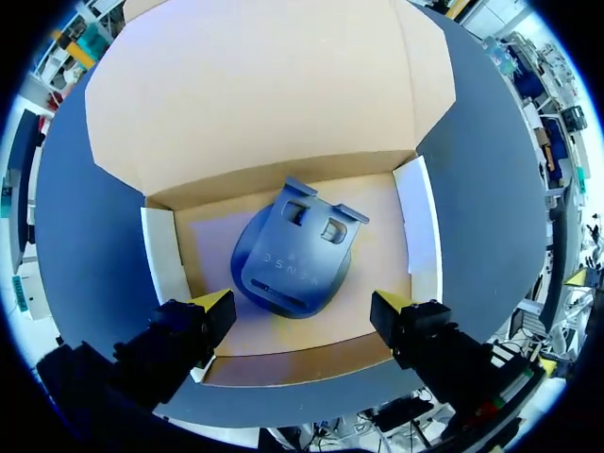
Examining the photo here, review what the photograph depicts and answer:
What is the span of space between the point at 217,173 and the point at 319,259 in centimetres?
7.9

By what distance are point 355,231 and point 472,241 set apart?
6.00 inches

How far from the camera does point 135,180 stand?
0.295ft

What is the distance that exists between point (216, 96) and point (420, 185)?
0.442 ft

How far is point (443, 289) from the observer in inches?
6.01

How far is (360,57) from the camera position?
77 millimetres

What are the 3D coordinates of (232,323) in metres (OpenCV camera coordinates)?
(-0.041, 0.059, 0.099)

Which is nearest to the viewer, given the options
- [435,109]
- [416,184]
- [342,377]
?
[435,109]

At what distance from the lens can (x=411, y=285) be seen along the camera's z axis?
149mm

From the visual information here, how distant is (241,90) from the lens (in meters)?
0.080

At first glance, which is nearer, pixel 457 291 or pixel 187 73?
pixel 187 73

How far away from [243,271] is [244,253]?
0.060 feet

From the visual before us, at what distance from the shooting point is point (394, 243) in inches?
5.84

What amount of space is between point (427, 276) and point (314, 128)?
5.00 inches

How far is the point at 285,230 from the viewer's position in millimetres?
122

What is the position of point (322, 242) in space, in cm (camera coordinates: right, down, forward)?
(1.2, 1.3, 12.3)

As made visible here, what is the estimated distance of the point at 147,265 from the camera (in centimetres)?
13.7

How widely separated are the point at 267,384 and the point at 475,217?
250mm

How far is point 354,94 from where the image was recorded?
8.8cm

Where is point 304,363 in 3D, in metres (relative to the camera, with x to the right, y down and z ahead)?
(0.001, 0.109, 0.124)

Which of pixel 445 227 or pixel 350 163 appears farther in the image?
pixel 445 227

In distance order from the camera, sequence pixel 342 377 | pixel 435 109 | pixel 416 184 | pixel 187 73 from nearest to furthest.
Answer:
pixel 187 73
pixel 435 109
pixel 416 184
pixel 342 377

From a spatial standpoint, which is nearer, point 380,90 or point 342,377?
point 380,90
